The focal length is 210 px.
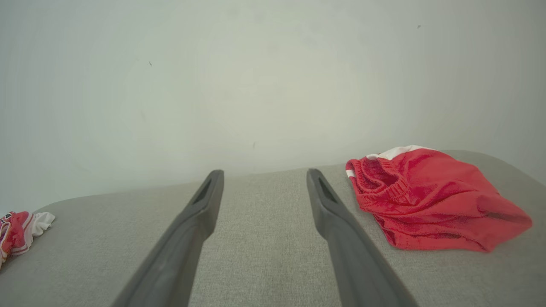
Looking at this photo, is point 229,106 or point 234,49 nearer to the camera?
point 234,49

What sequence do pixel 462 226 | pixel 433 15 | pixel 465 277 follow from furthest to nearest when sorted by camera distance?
pixel 433 15 > pixel 462 226 > pixel 465 277

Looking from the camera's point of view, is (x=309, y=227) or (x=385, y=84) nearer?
(x=309, y=227)

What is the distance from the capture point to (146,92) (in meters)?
0.48

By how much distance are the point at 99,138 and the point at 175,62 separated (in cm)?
32.6

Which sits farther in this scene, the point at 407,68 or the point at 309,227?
the point at 407,68

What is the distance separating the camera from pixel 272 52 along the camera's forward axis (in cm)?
41.9

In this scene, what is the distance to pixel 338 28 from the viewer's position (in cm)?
38.7

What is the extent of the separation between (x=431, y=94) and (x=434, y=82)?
23mm

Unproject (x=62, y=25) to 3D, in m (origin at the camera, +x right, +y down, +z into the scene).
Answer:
(-0.468, -0.320, 0.421)

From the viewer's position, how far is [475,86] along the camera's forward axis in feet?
1.34

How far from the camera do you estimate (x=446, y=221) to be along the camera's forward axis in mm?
207

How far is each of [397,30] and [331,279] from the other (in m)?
0.45

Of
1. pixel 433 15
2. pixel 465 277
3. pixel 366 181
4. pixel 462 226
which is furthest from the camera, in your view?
pixel 433 15

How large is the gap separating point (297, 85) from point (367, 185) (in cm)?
27.9

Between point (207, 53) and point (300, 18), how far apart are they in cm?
20.0

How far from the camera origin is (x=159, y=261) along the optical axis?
6.1cm

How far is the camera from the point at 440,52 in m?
0.39

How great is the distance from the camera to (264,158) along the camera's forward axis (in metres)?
0.54

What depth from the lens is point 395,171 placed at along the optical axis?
9.90 inches

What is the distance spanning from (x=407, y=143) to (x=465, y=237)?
338 millimetres

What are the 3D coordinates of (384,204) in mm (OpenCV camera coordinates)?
(124, 38, 231)

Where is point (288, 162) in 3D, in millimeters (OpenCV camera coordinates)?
(38, -19, 538)
